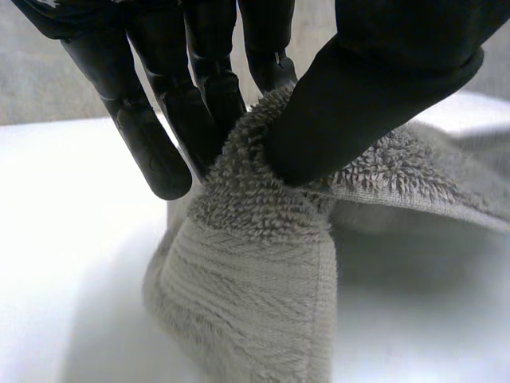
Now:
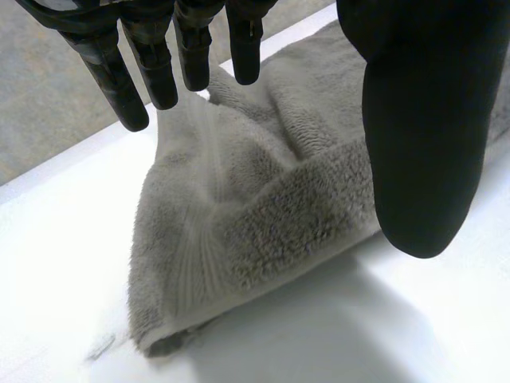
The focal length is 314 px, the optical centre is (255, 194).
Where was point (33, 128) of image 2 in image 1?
[47, 88]
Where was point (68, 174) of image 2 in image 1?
[60, 155]
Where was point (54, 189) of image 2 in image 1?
[40, 165]
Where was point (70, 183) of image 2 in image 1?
[59, 167]
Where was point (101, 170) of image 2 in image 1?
[94, 168]
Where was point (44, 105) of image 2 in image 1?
[68, 73]
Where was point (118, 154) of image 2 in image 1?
[117, 158]
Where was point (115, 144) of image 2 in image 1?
[118, 145]
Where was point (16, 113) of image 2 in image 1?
[38, 69]
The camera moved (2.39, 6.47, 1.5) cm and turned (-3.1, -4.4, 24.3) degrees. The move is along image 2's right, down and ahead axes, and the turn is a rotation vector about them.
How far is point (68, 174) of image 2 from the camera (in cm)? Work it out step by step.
In image 1: (60, 155)
Lens distortion: small
Corrected for the turn = (60, 155) rotated by (3.1, 4.4, -24.3) degrees = (89, 216)
Disparity in y = 216 - 174 = 42 px
Pixels from centre = 216 - 194 = 22 px
Depth = (focal length * move down - pixels from centre * move ahead) / disparity = (314 * 6.47 - 22 * 1.5) / 42 = (2031.58 - 33) / 42 = 1998.58 / 42 = 47.6 cm
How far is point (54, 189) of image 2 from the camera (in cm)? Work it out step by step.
In image 1: (40, 165)
Lens distortion: small
Corrected for the turn = (40, 165) rotated by (3.1, 4.4, -24.3) degrees = (77, 232)
Disparity in y = 232 - 189 = 43 px
Pixels from centre = 232 - 194 = 38 px
Depth = (focal length * move down - pixels from centre * move ahead) / disparity = (314 * 6.47 - 38 * 1.5) / 43 = (2031.58 - 57) / 43 = 1974.58 / 43 = 45.9 cm
